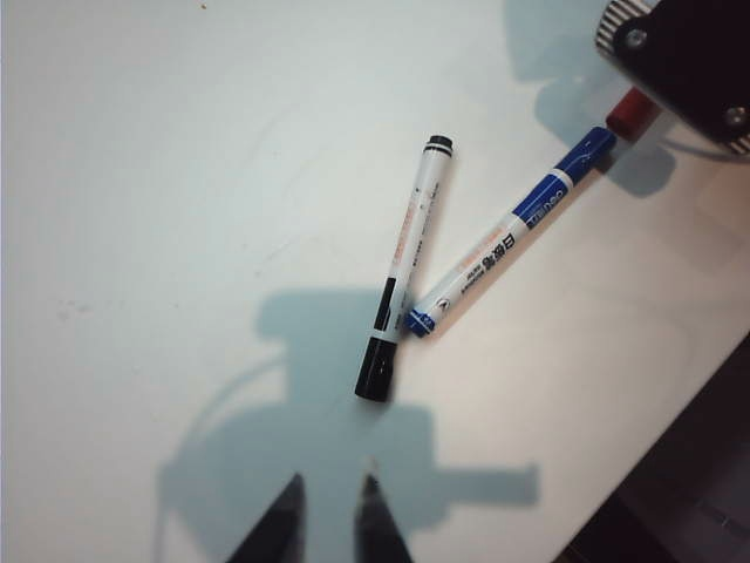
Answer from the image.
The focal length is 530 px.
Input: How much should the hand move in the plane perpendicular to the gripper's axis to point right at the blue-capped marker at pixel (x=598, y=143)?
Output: 117 mm to the right / 8 mm up
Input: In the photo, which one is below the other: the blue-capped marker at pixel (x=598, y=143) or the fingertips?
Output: the fingertips
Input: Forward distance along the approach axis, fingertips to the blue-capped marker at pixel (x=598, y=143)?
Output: 214 mm
